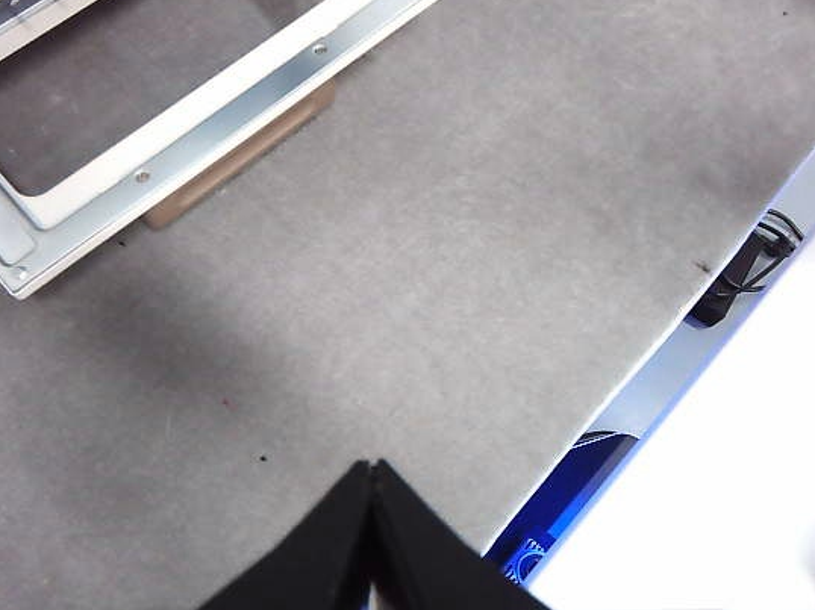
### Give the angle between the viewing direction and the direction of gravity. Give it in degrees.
approx. 23°

